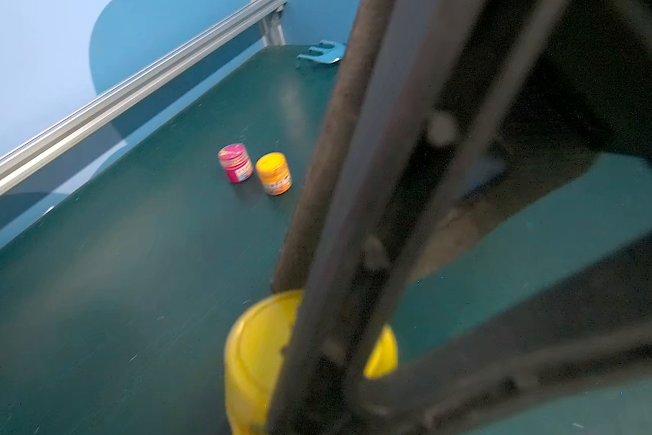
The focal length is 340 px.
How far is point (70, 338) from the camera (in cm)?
29.9
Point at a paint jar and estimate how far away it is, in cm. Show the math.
Location: (273, 170)
Endpoints: (267, 154), (280, 193)
Apparent span = √((280 − 267)² + (193 − 154)²) = 41 px
Actual span ≈ 4.2 cm
Depth = focal length × actual span / apparent span = 340 × 4.2 / 41 = 34.8 cm
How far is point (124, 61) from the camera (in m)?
0.533
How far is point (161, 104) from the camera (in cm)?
57.4
